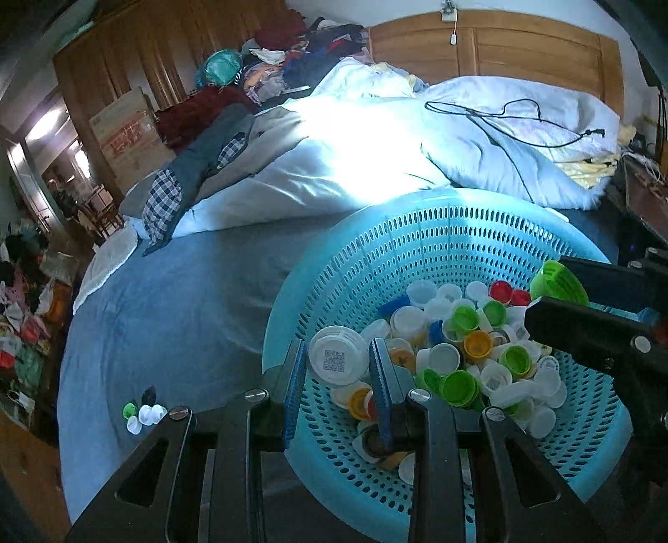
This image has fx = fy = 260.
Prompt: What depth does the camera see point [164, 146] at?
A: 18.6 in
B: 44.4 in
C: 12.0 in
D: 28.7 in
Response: B

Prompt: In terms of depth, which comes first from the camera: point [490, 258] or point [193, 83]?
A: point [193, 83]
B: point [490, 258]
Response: B

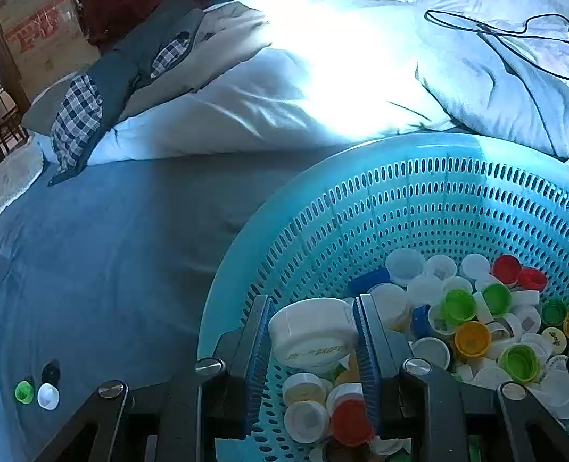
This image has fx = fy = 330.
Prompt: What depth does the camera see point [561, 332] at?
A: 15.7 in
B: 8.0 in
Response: B

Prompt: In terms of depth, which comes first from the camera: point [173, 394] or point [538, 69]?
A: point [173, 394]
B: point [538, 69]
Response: A

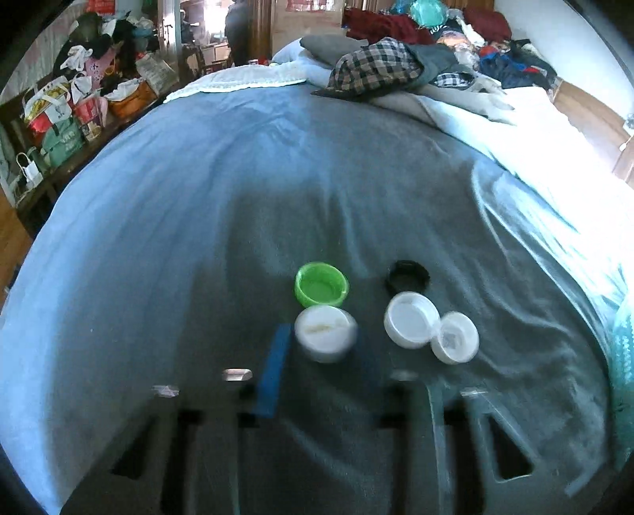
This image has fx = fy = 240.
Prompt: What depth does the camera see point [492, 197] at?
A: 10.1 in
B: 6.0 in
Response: A

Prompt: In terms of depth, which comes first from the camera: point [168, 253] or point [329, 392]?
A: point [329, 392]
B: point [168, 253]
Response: A

